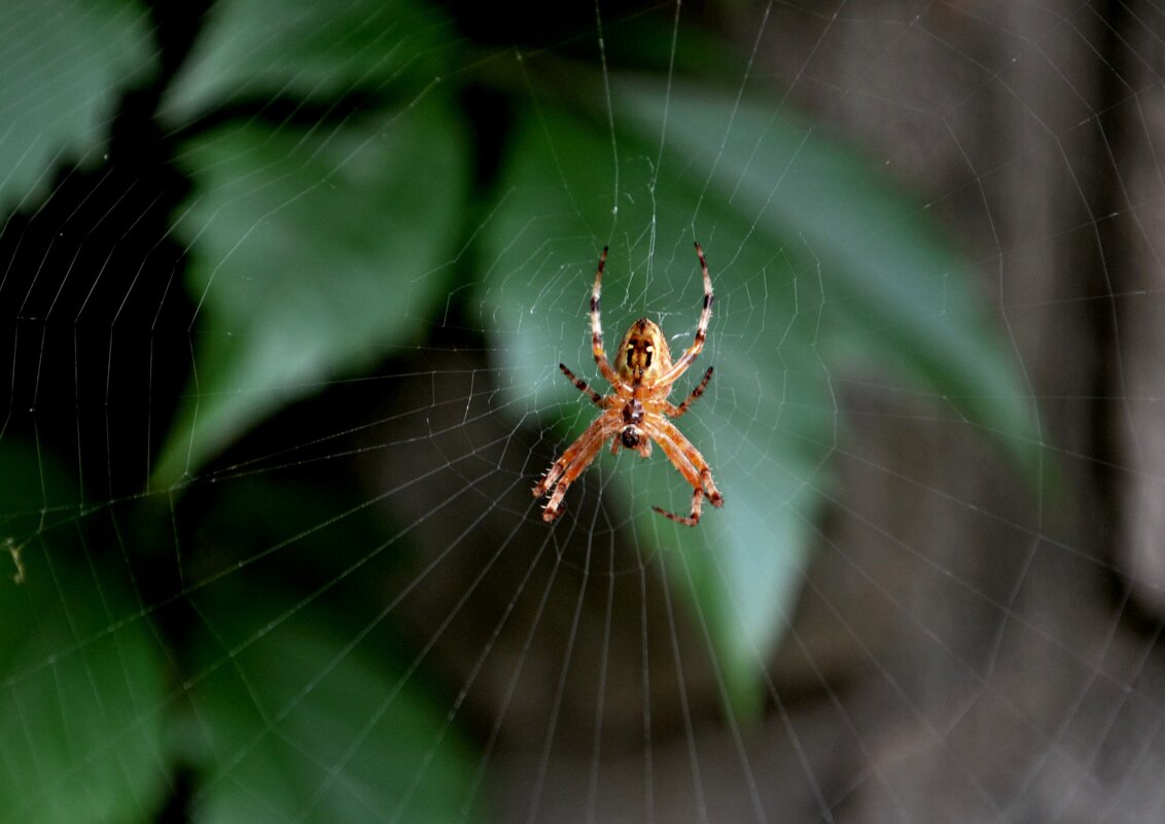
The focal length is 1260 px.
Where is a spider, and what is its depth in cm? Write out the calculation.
Pixel: (638, 406)
Opposite edges: (555, 518), (697, 244)
Size in the image = sqrt((697 - 555)^2 + (518 - 244)^2) = 309 px
Physical size: about 3.0 cm
Depth = focal length * physical size / size in the image = 1260 * 3.0 / 309 = 12.2 cm
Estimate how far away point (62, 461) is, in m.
0.091
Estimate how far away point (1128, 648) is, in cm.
11.8
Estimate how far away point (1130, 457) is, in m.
0.115
